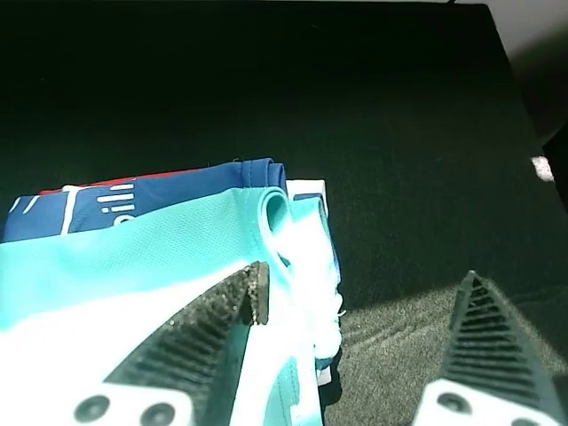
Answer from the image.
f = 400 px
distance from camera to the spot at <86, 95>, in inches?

11.7 inches

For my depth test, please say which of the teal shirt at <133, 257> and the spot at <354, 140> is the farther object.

the spot at <354, 140>

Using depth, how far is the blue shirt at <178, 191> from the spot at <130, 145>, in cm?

9.0 centimetres

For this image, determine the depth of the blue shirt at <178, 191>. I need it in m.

0.230 metres

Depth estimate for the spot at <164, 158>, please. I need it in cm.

29.8 centimetres

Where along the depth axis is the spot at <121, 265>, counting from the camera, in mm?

205 millimetres

